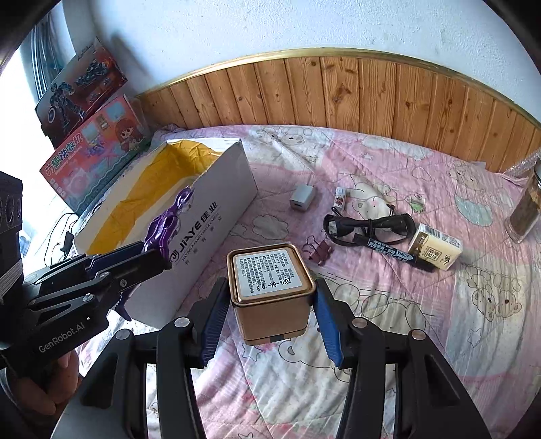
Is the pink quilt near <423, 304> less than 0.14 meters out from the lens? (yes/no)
no
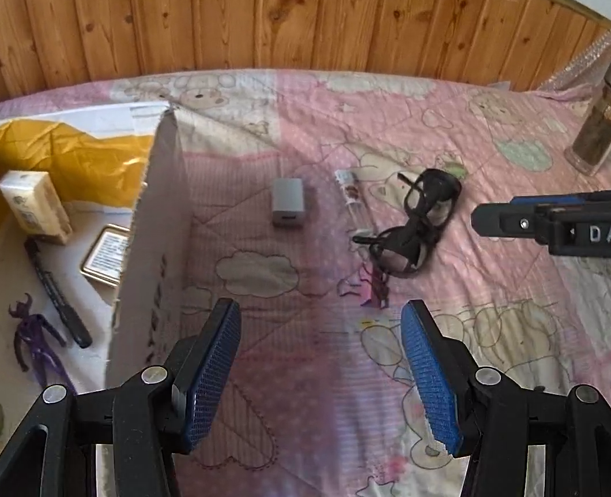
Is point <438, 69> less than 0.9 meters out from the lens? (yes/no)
yes
